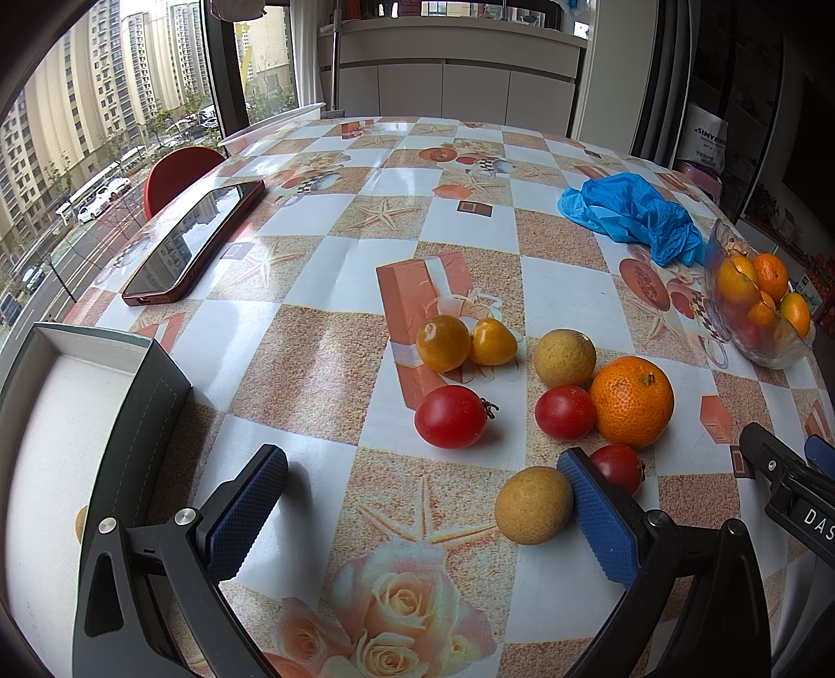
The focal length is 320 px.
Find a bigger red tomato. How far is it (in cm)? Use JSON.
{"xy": [450, 418], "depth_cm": 10.5}
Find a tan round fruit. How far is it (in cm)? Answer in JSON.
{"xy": [535, 502], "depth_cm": 8.7}
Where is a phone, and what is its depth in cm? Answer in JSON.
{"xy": [175, 264], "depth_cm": 18.2}
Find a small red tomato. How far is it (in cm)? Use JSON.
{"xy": [563, 413], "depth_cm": 10.8}
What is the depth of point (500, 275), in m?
0.18
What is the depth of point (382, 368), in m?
0.14
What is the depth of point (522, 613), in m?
0.08
